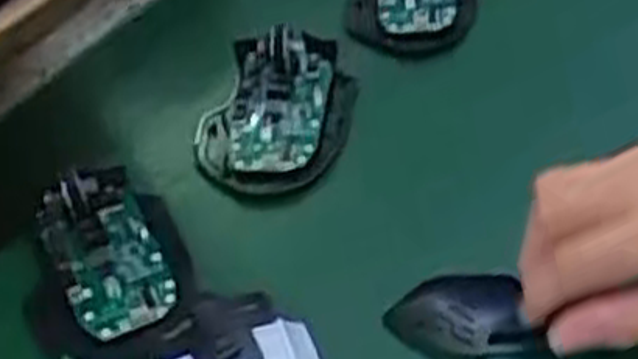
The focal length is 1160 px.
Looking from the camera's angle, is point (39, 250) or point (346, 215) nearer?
point (39, 250)

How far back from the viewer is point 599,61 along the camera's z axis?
0.681 m

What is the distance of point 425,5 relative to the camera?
0.685 metres

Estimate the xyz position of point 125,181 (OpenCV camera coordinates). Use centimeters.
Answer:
(-9.6, 0.1, 58.4)

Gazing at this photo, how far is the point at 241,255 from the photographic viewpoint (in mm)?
582

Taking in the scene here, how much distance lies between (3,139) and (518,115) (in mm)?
338

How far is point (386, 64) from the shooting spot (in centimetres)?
61.8

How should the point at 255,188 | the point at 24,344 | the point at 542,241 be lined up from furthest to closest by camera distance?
the point at 255,188, the point at 24,344, the point at 542,241

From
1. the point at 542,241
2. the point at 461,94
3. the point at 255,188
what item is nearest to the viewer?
the point at 542,241

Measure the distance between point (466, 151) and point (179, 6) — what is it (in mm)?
221

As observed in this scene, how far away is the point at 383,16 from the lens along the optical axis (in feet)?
2.233

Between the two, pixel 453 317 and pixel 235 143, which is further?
pixel 235 143

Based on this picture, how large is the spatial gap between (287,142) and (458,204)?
0.114 meters

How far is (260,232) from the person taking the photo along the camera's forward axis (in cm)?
57.9

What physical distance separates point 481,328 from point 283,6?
45.4cm

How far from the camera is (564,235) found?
451mm

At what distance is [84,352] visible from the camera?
51.2 cm

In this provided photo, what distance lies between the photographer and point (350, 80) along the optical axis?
24.72 inches

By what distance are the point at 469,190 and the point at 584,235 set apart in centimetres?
20.7

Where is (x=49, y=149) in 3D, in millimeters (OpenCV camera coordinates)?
(-188, -21, 828)

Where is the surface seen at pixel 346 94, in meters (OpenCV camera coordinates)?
(0.015, -0.047, 0.631)

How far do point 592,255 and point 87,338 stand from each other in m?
0.222
